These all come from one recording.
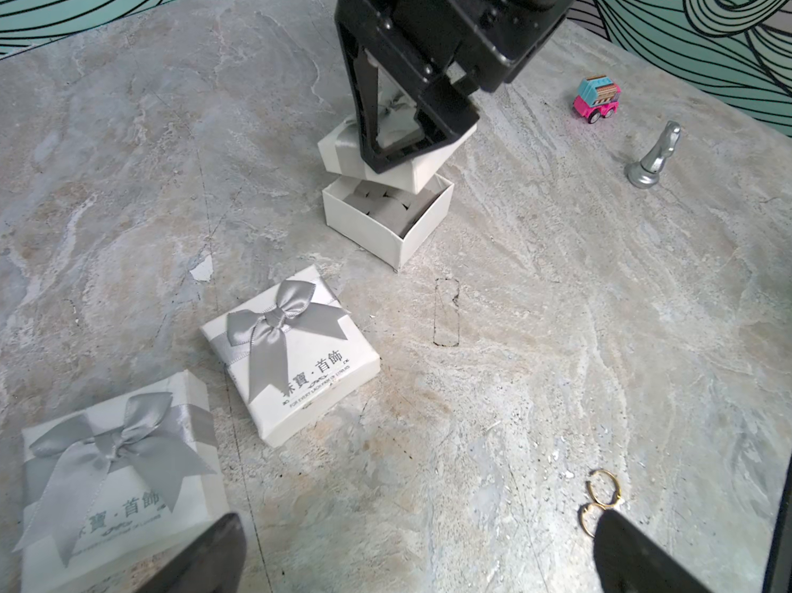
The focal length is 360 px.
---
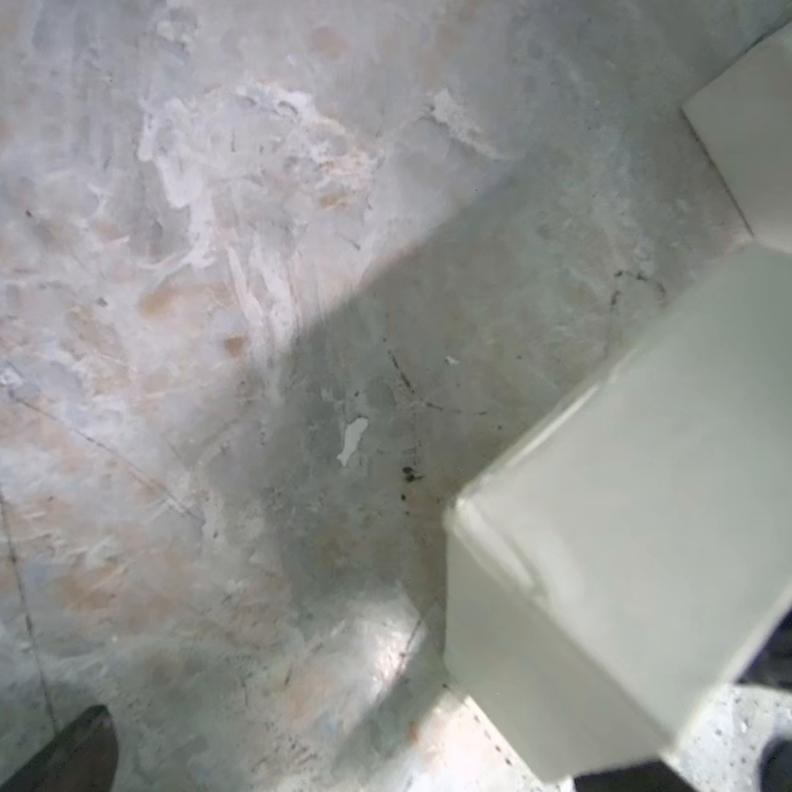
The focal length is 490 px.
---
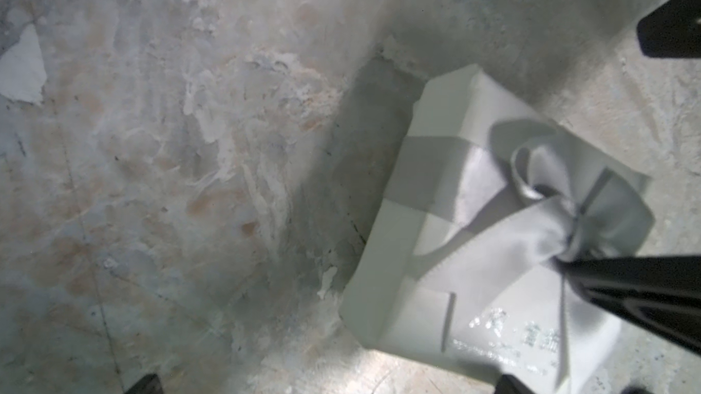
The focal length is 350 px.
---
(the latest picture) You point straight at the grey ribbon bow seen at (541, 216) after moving 6.2 centimetres right and 3.6 centimetres up.
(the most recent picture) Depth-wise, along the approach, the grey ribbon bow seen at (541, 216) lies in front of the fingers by 2.4 centimetres.
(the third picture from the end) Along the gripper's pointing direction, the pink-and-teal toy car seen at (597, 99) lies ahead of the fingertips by 36.7 centimetres.
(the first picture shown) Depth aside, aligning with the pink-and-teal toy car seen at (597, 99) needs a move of 18.5 centimetres right and 11.0 centimetres up.
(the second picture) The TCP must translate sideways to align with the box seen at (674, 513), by 4.3 centimetres right.
